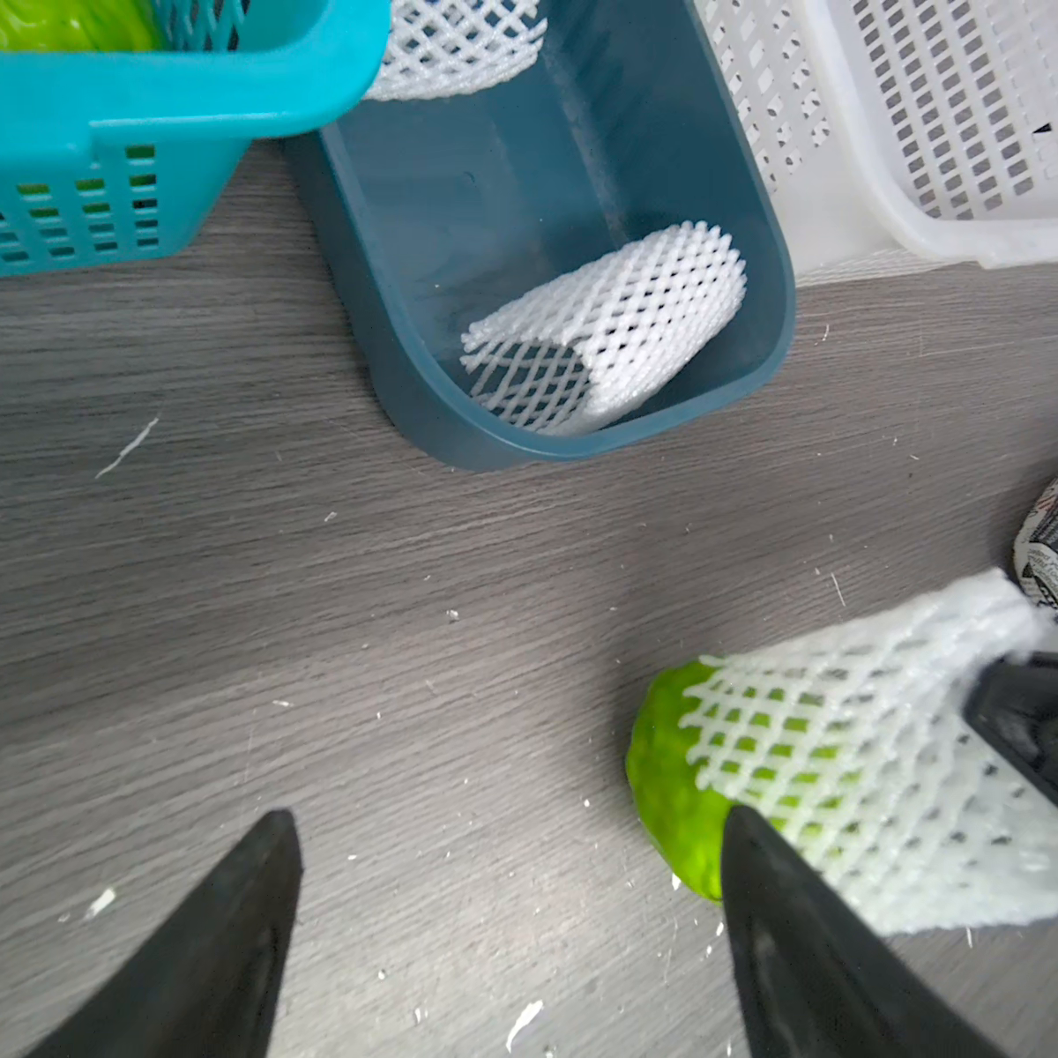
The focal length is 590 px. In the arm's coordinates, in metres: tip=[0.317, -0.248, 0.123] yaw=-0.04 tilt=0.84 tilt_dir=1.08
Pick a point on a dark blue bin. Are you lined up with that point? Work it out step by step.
Dark blue bin: at (462, 196)
Where the gripper would land if it went straight down: (355, 765)
Offset right in the image ≈ 0.029 m
Offset up in the image ≈ 0.200 m
Image right, in the arm's axes = (cos(yaw), sin(yaw)) = (cos(-0.04), sin(-0.04)) = (0.999, -0.040)
Image up, in the arm's axes = (-sin(yaw), cos(yaw)) = (0.040, 0.999)
Move = offset right × image right + offset up × image up = 0.029 × (0.999, -0.040) + 0.200 × (0.040, 0.999) = (0.037, 0.199) m
Goal = tip + move = (0.317, -0.248) + (0.037, 0.199) = (0.354, -0.049) m
Length of the move = √(0.037² + 0.199²) = 0.202 m
Lined up (within 0.02 m)? 0.202 ≥ 0.02, so no
